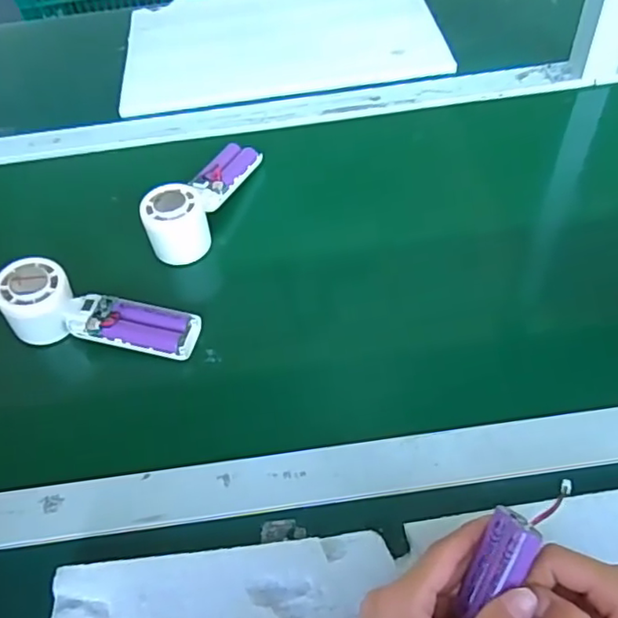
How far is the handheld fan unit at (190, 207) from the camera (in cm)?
59.3
